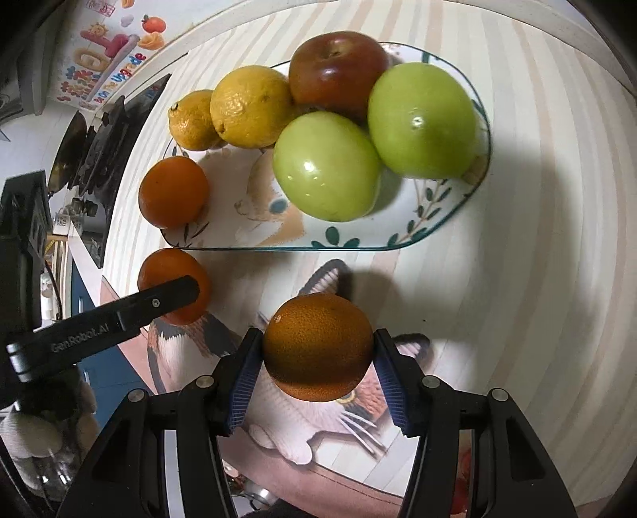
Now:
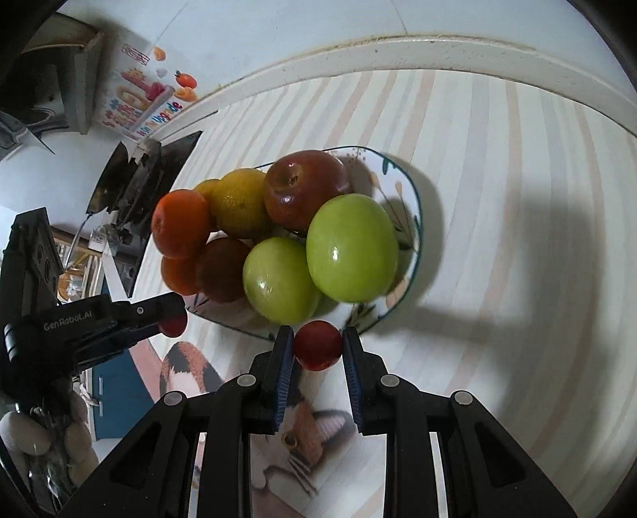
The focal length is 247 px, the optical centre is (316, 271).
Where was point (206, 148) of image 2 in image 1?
[178, 86]
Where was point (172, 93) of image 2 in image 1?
[136, 43]
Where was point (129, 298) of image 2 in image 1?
[101, 269]
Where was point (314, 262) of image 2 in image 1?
[388, 129]
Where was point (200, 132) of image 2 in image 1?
[169, 75]
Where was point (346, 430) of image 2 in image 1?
[420, 361]
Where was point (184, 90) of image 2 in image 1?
[150, 37]
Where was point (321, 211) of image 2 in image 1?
[384, 78]
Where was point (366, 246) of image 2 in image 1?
[455, 108]
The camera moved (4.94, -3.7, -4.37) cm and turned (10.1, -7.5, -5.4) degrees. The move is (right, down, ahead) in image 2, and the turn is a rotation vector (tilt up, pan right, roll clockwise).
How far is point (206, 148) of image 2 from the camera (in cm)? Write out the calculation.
Match in image 1: (178, 86)
Lens distortion: too large to triangulate
Depth by eye ≈ 39.6 cm
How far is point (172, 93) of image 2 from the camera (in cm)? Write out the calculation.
Match in image 1: (136, 43)
Lens distortion: too large to triangulate
Depth by eye ≈ 40.7 cm
